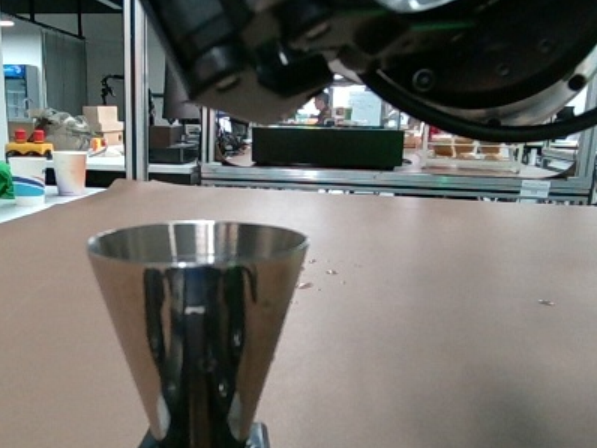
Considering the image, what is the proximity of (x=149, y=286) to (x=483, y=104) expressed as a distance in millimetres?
177

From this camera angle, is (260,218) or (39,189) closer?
(260,218)

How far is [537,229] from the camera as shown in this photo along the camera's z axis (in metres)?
0.934

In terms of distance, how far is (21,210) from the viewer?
953 millimetres

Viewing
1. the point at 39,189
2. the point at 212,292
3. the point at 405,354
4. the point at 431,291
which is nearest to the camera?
the point at 212,292

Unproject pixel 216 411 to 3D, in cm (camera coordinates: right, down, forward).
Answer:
(-1.6, 3.7, 11.2)

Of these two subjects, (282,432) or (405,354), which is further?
(405,354)

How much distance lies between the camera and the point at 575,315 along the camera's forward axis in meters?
0.525

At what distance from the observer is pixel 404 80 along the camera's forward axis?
0.236 metres

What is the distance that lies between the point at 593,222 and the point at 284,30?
0.974 m

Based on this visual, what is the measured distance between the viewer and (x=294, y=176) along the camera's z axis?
1.794 meters

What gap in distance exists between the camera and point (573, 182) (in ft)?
6.026

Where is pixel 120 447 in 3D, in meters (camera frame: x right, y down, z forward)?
(-0.087, 0.110, 0.273)

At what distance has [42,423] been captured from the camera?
0.949ft

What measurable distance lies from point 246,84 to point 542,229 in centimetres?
84.2

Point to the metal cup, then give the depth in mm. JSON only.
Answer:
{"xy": [195, 324], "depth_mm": 103}

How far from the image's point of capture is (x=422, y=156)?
85.53 inches

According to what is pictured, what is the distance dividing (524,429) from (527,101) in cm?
18.2
